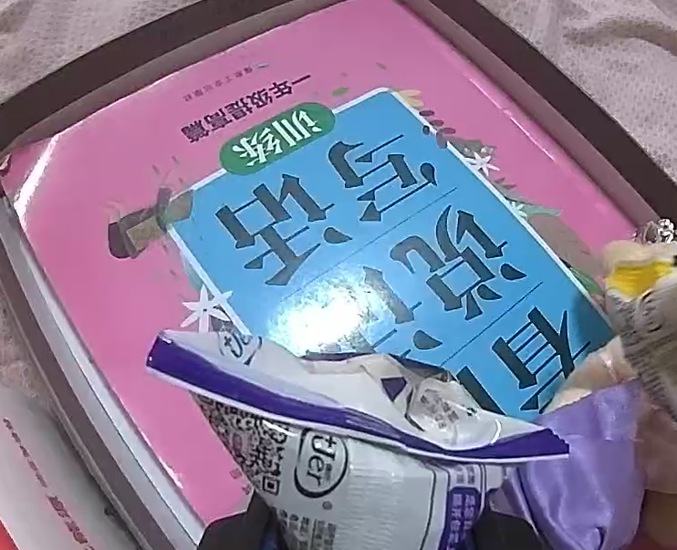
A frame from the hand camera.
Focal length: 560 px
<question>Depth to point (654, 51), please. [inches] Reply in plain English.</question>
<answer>The depth is 10.5 in.</answer>
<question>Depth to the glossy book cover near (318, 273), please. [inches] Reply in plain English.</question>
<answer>The depth is 7.8 in.</answer>
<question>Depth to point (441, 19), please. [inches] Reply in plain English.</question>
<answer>The depth is 10.1 in.</answer>
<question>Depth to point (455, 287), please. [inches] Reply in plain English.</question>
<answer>The depth is 7.9 in.</answer>
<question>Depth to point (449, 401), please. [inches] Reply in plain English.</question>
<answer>The depth is 4.0 in.</answer>
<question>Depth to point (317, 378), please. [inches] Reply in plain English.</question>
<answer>The depth is 3.5 in.</answer>
